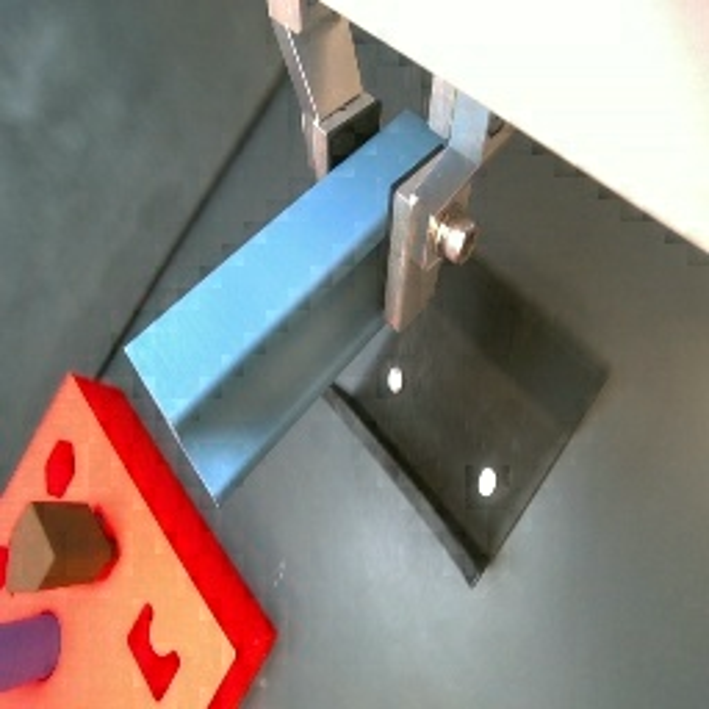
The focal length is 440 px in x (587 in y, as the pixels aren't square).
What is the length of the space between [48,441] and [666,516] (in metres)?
0.432

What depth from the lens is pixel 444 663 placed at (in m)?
0.258

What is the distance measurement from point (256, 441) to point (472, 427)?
17.3 cm

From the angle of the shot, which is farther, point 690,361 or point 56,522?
point 56,522

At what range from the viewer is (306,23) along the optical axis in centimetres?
12.3

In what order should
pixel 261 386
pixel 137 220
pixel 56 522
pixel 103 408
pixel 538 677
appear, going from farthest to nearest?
pixel 137 220
pixel 103 408
pixel 56 522
pixel 538 677
pixel 261 386

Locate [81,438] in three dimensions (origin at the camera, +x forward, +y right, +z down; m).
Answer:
(0.336, -0.207, 0.048)

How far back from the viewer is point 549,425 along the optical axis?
0.833 feet

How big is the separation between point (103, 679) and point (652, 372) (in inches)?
14.70

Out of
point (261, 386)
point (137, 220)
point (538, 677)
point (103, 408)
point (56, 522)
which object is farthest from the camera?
point (137, 220)

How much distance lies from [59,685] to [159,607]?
0.308 feet

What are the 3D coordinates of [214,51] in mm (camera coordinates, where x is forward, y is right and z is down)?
(370, -113, -198)

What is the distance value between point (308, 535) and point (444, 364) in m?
0.130

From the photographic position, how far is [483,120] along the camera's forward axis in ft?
0.340

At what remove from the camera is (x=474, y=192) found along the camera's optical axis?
12.04 inches

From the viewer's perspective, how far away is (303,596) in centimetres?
29.8

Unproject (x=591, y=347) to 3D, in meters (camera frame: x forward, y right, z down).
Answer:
(0.259, 0.148, -0.004)

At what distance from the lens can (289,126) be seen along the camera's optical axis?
0.382 m

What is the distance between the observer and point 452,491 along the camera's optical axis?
0.876 feet

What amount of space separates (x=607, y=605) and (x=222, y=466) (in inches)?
8.70

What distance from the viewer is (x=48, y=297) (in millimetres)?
380

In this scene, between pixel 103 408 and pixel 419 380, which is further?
pixel 103 408

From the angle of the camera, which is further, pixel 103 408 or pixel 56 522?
pixel 103 408
